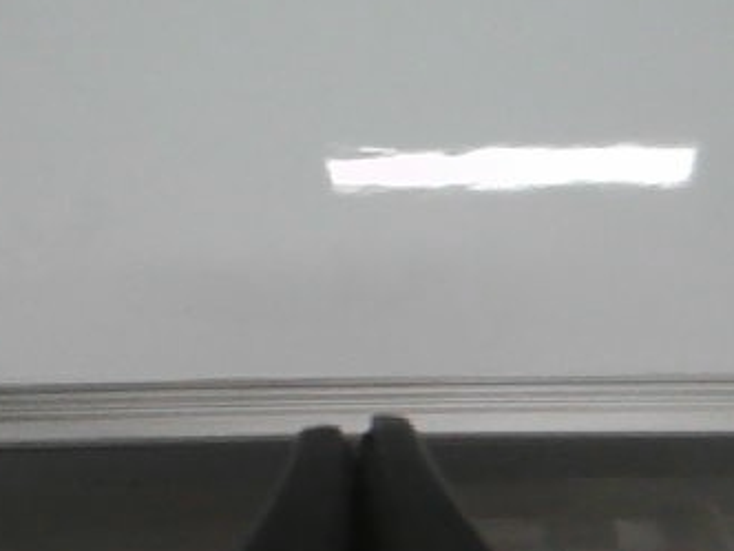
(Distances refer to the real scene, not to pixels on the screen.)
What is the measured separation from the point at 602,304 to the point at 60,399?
6.62 inches

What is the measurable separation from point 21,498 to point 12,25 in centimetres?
15.8

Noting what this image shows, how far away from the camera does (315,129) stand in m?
0.33

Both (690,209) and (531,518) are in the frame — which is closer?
(690,209)

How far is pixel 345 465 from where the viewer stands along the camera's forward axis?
102 millimetres

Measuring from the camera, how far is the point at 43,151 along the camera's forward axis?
1.094 ft

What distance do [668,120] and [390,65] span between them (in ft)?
0.28

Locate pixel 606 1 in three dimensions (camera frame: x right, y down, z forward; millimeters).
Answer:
(70, -80, 313)

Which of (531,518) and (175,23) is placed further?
(531,518)

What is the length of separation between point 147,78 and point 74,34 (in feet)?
0.09

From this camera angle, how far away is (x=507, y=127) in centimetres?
32.2

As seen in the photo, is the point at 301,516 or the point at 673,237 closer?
the point at 301,516

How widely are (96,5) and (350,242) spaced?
106mm

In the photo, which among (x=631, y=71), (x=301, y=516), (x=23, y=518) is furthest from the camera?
(x=23, y=518)

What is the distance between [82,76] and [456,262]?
12.8 cm

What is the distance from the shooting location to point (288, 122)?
0.33m

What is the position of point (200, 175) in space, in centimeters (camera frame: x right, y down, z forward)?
(-5.1, -3.1, 33.1)

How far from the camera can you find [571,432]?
327 millimetres

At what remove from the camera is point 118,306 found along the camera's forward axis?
33.7 cm

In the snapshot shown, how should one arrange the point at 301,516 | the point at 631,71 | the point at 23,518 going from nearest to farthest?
the point at 301,516 < the point at 631,71 < the point at 23,518

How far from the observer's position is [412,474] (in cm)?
10.1

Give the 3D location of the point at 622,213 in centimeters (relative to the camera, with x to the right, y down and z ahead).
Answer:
(7.6, -1.9, 32.3)

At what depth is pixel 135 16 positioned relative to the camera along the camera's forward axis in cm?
32.6
